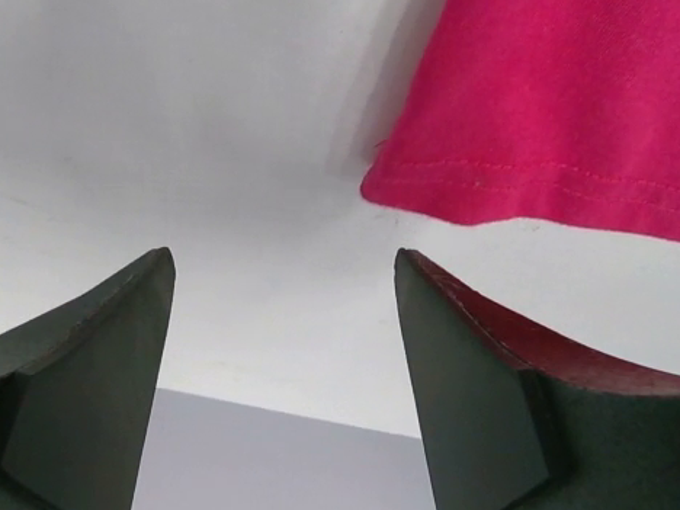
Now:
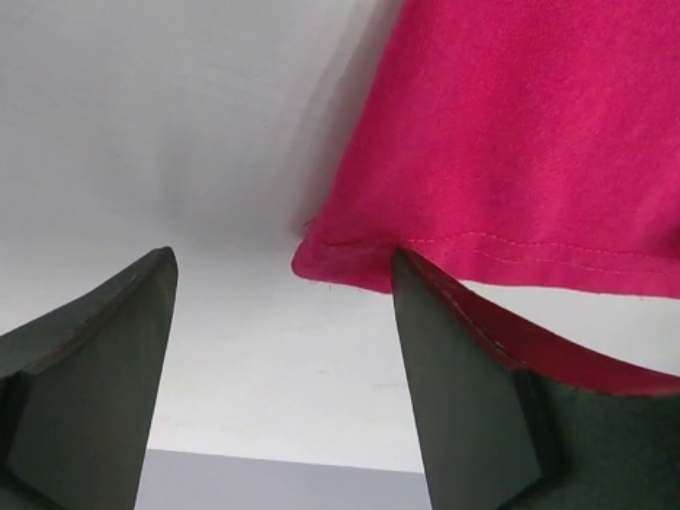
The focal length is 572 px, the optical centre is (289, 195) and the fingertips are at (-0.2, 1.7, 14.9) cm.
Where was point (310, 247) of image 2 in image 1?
[379, 172]
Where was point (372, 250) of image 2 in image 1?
[443, 176]
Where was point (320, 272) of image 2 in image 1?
[390, 198]
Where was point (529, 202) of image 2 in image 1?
[617, 128]
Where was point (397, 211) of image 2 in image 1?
[472, 131]
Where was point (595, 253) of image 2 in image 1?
out of view
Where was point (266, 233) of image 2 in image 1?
[337, 153]
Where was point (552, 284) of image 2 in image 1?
[637, 230]
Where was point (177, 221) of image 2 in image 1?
[240, 146]
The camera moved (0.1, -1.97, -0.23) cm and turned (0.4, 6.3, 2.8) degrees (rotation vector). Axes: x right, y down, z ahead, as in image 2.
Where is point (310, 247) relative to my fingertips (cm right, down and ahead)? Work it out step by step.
Same point in image 1: (379, 172)
Lens distortion: small
With the camera's turn undone = (379, 172) rotated by (-0.4, -6.3, -2.8) degrees = (314, 173)
Disparity in y = 173 − 247 = -74 px
Pixels from centre = 173 − 195 = -22 px
Depth = (focal length × move down − pixels from centre × move ahead) ÷ disparity = (572 × (-1.97) − (-22) × (-0.23)) ÷ (-74) = (-1126.84 − 5.06) ÷ (-74) = -1131.9 ÷ (-74) = 15.3 cm
Right of the camera = (x − centre x) × depth ÷ focal length = (310 − 289) × 15.3 ÷ 572 = 0.6 cm
Down from the camera = (y − centre y) × depth ÷ focal length = (247 − 195) × 15.3 ÷ 572 = 1.4 cm
From the fingertips = (right, down, depth) − fingertips = (0.6, 1.4, 15.3) − (-0.2, 1.7, 14.9) = (0.8, -0.3, 0.4) cm
Would closing now pinch that exact spot? maybe
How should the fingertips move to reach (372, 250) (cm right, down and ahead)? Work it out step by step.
Same point in image 1: (443, 176)
Lens distortion: small
With the camera's turn undone = (443, 176) rotated by (-0.4, -6.3, -2.8) degrees = (376, 175)
Disparity in y = 175 − 250 = -75 px
Pixels from centre = 175 − 195 = -20 px
Depth = (focal length × move down − pixels from centre × move ahead) ÷ disparity = (572 × (-1.97) − (-20) × (-0.23)) ÷ (-75) = (-1126.84 − 4.6) ÷ (-75) = -1131.44 ÷ (-75) = 15.1 cm
Right of the camera = (x − centre x) × depth ÷ focal length = (372 − 289) × 15.1 ÷ 572 = 2.2 cm
Down from the camera = (y − centre y) × depth ÷ focal length = (250 − 195) × 15.1 ÷ 572 = 1.5 cm
From the fingertips = (right, down, depth) − fingertips = (2.2, 1.5, 15.1) − (-0.2, 1.7, 14.9) = (2.4, -0.2, 0.2) cm
Would closing now pinch that exact spot? maybe
